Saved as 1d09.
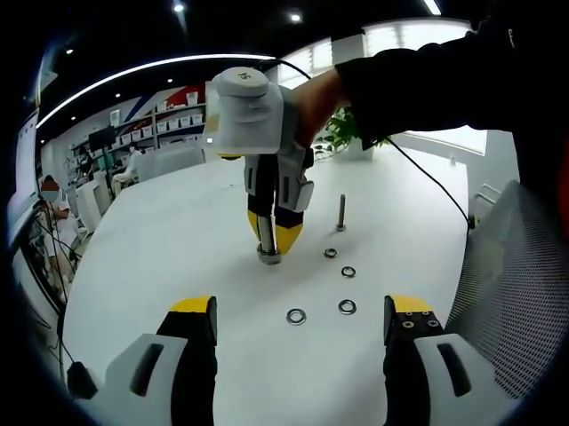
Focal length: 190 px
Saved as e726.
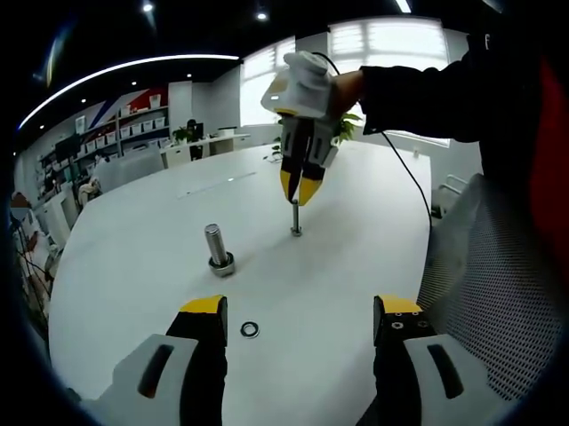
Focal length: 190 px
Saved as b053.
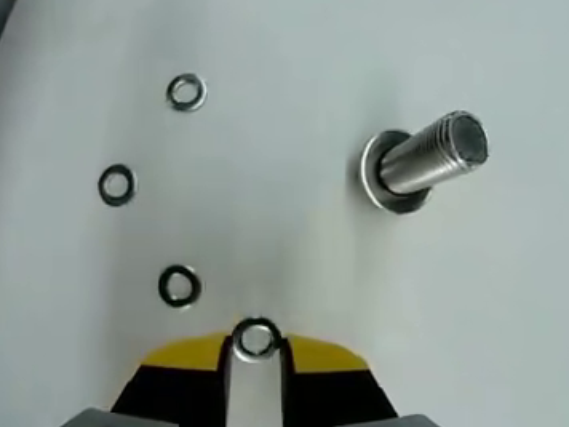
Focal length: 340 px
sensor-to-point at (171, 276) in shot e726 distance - 21.6 cm
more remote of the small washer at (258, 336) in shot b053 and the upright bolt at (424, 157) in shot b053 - The small washer
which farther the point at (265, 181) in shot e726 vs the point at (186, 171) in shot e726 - The point at (186, 171) in shot e726
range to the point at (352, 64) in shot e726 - 213.8 cm
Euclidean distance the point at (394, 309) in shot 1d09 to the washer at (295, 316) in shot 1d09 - 11.2 cm
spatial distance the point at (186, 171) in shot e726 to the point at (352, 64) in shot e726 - 294.8 cm
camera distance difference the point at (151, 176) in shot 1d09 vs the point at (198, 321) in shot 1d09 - 80.5 cm
